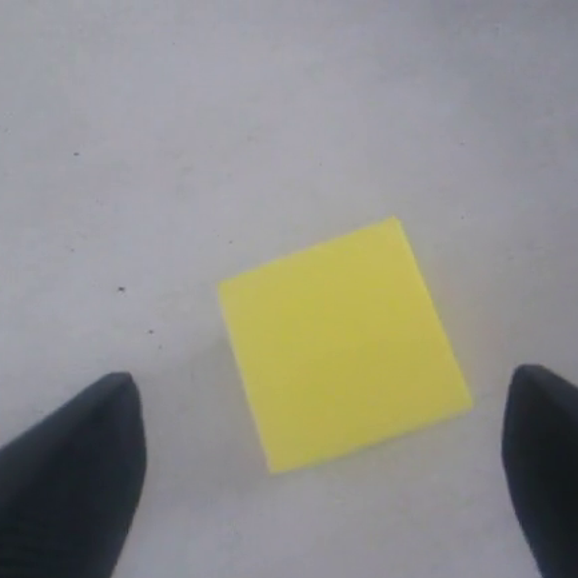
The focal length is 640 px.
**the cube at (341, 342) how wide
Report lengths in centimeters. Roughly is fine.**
6 centimeters

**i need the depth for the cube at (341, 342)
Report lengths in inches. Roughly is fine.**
7 inches

